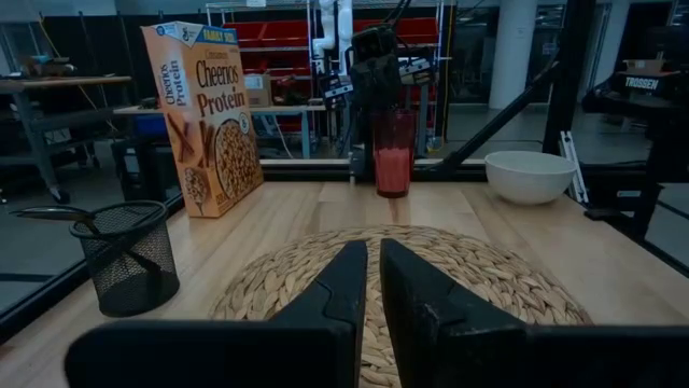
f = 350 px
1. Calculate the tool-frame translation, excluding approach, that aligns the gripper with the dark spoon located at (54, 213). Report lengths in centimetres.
left 26.9 centimetres, down 6.2 centimetres
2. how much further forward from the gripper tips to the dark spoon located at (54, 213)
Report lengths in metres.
0.183 metres
